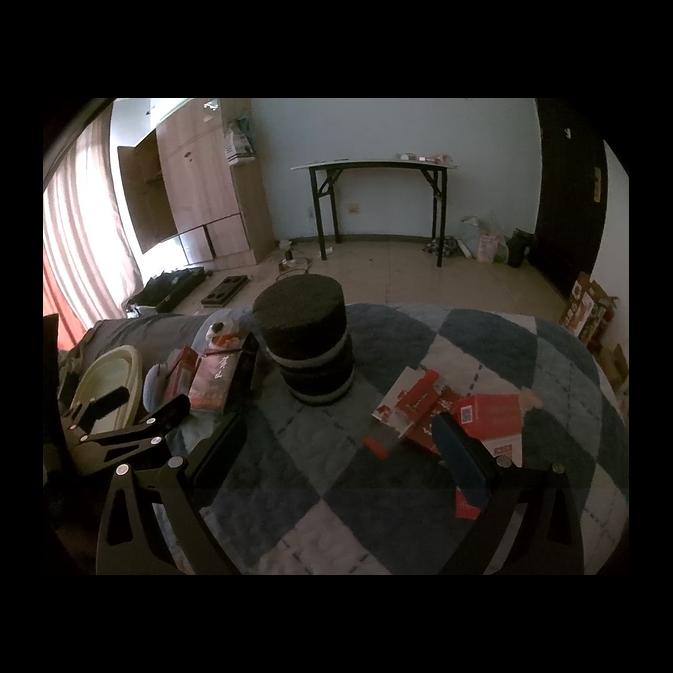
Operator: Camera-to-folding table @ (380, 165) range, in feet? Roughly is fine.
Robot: Depth: 4 feet.
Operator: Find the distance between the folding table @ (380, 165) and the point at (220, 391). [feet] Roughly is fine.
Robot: They're about 5 feet apart.
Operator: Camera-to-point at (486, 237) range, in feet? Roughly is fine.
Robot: About 4 feet.
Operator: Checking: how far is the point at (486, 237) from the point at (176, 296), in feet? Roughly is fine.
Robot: Somewhere around 8 feet.
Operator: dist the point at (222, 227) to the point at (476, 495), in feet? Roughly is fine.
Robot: It's about 7 feet.
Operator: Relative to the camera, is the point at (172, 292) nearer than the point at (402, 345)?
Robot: no
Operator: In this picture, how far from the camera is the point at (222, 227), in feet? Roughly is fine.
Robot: The point at (222, 227) sits about 5 feet away.
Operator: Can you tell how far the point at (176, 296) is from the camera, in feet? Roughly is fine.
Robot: The camera is 5 feet from the point at (176, 296).
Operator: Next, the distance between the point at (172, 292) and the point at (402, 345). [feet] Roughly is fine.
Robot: Roughly 6 feet.
